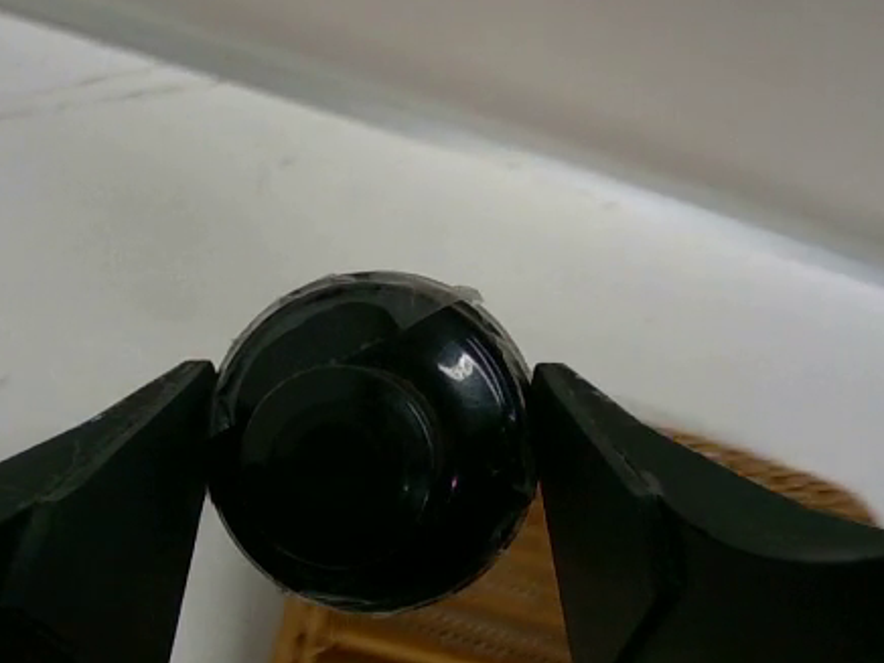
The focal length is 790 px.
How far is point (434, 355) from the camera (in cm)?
13.6
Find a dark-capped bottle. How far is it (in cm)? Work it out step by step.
Location: (367, 465)
Edges: (373, 272), (373, 613)
Apparent size = 613 - 272 = 341 px
True size ≈ 6.0 cm
Depth = focal length · true size / apparent size = 790 · 6.0 / 341 = 13.9 cm
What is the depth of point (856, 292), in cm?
54.2
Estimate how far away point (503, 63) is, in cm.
49.5
